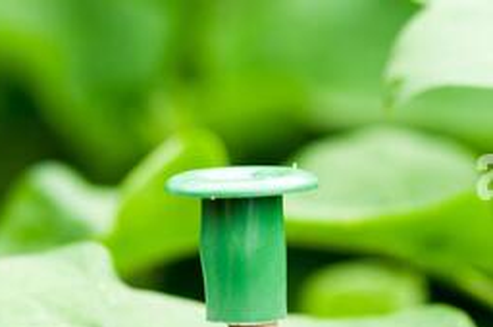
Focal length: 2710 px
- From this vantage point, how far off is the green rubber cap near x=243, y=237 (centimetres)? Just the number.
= 47.8
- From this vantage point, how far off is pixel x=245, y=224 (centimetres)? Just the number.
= 47.8
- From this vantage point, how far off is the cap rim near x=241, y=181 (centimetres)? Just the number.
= 47.3
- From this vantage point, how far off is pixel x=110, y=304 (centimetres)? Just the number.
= 56.5
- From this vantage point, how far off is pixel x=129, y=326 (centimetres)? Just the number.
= 56.3
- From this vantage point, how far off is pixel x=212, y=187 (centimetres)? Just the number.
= 46.9
